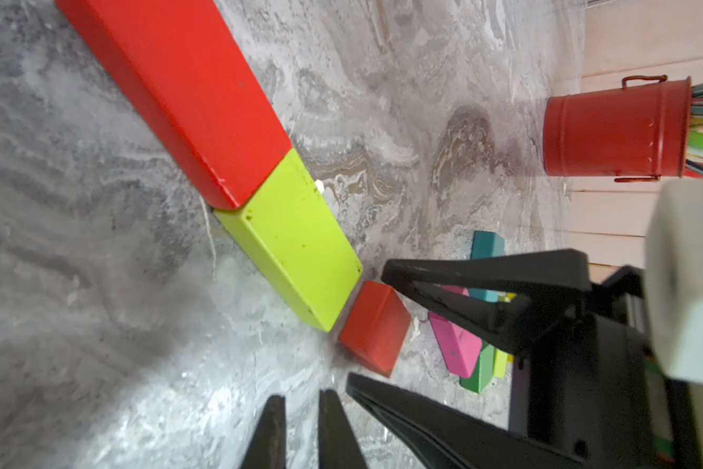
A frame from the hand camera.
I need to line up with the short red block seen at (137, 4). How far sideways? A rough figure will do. 4 centimetres to the left
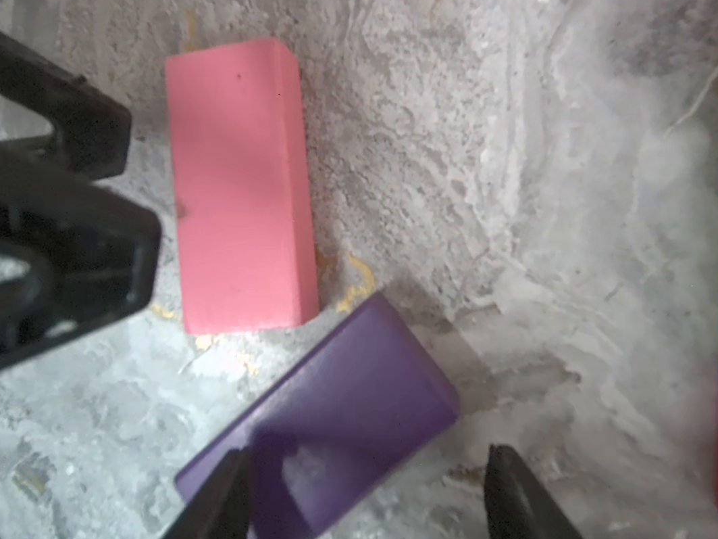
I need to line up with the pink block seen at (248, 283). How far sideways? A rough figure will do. 3 centimetres to the left
